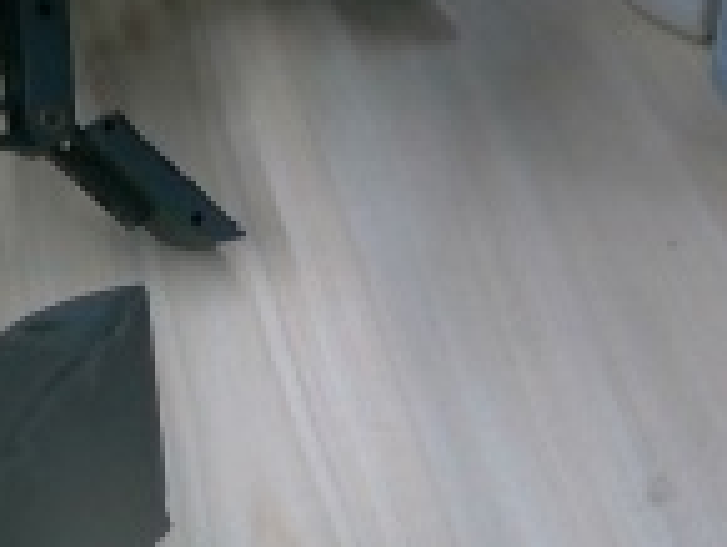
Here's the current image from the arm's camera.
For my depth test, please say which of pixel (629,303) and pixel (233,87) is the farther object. Pixel (233,87) is further away.
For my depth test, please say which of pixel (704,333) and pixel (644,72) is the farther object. Pixel (644,72) is further away.
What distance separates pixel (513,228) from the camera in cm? Approximately 25.8 centimetres.
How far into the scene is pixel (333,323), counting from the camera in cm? That's 25.2 centimetres.
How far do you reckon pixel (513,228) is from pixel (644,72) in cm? Looks like 5.8 centimetres.
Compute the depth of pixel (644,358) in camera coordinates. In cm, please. That's 23.6 centimetres.
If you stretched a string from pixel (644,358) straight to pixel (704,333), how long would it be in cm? Somewhere around 1.5 centimetres.
